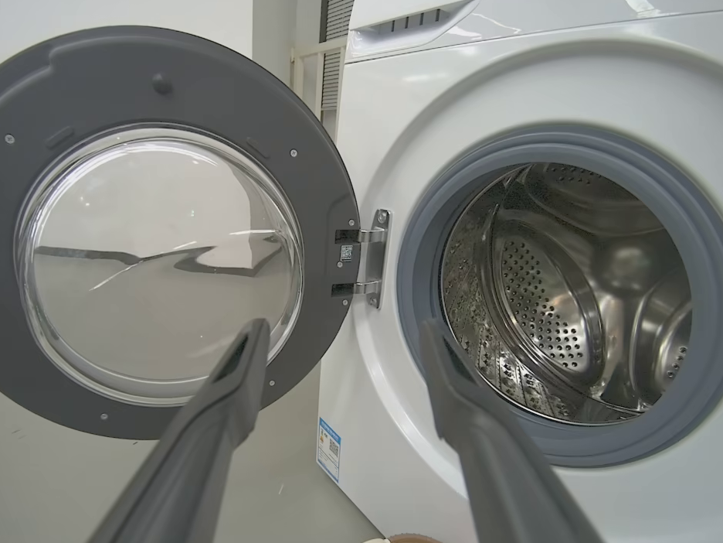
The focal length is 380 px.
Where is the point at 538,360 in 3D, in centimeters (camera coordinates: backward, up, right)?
(-76.9, -17.8, 34.8)

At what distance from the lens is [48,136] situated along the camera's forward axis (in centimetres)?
33.4

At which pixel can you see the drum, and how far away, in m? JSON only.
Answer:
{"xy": [564, 300], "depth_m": 0.726}

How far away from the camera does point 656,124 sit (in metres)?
0.308

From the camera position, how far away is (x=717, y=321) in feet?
0.951

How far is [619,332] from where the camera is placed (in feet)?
2.183

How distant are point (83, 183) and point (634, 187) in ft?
1.604

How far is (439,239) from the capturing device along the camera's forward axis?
0.519 meters

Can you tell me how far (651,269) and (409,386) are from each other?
0.422 metres

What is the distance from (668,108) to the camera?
0.302 metres

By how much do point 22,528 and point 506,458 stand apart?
874mm

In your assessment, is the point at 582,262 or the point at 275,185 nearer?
the point at 275,185

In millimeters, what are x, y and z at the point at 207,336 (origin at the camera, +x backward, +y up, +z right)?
(-438, -78, -188)

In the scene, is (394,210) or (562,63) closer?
(562,63)

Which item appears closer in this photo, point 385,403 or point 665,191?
point 665,191

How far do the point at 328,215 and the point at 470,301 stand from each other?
1.354 ft

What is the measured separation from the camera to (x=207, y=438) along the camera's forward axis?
66 mm

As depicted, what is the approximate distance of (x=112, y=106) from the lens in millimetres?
351
